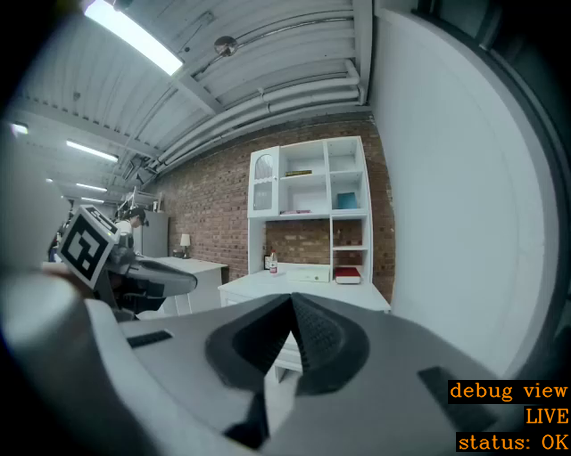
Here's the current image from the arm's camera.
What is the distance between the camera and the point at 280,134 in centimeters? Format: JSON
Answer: {"estimate_cm": 150.4}
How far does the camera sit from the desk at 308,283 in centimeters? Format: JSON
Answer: {"estimate_cm": 91.7}
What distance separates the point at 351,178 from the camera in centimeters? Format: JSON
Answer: {"estimate_cm": 104.3}
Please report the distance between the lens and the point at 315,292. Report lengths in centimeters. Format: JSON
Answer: {"estimate_cm": 76.1}
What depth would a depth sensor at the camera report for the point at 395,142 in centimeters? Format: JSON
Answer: {"estimate_cm": 86.7}
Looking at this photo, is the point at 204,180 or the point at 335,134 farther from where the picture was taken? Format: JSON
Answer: {"estimate": "point at 204,180"}
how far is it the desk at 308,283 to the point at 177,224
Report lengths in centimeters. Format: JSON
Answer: {"estimate_cm": 248.9}
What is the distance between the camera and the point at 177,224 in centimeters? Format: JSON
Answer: {"estimate_cm": 204.4}
